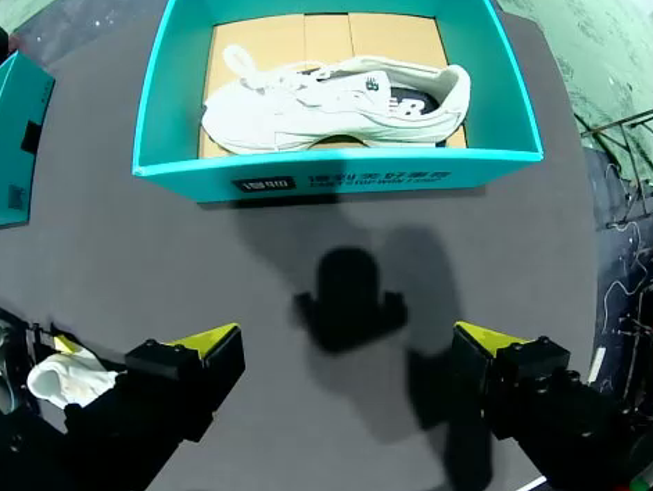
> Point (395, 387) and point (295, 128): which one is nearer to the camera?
point (295, 128)
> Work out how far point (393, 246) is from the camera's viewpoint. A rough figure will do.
35 centimetres
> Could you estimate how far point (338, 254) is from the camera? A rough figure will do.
34 centimetres
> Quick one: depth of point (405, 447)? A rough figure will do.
34 centimetres
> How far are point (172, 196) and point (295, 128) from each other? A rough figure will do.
19 centimetres
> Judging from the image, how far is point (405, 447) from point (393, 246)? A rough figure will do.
29 centimetres
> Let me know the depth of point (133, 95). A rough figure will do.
34 centimetres
